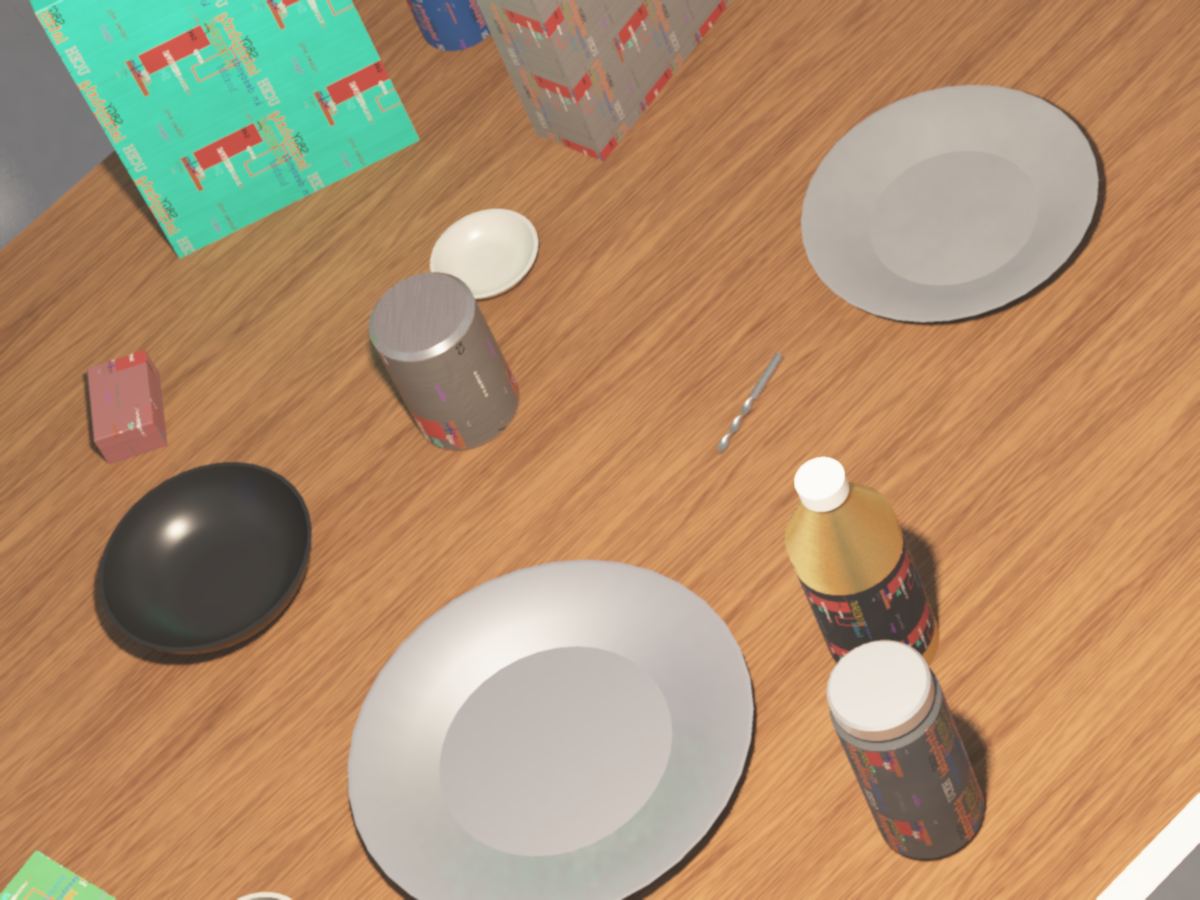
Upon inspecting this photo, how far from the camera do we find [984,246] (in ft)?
8.149

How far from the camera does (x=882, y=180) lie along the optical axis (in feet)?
8.333

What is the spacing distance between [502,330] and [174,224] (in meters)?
0.271

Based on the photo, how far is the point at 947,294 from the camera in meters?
2.463

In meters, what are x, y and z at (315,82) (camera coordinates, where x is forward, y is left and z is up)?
(2.615, 0.201, 0.260)

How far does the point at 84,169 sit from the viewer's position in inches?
154.14

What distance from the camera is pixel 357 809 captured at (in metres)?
2.340

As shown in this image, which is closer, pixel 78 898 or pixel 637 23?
pixel 78 898

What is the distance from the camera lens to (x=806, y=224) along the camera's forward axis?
251.5cm

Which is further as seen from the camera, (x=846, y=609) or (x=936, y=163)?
(x=936, y=163)

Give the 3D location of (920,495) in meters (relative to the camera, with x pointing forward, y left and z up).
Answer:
(2.385, -0.207, -0.029)

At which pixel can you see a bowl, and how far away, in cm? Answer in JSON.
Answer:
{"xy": [487, 251], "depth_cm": 260.5}

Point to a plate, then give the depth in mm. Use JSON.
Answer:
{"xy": [551, 737], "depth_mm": 2350}

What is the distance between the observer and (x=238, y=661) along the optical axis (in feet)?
8.072

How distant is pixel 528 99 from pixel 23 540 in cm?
47.2

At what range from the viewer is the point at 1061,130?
2504 mm

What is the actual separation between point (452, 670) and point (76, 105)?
1.727 metres

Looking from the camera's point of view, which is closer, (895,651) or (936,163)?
(895,651)

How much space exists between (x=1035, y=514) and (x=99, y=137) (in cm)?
182.0
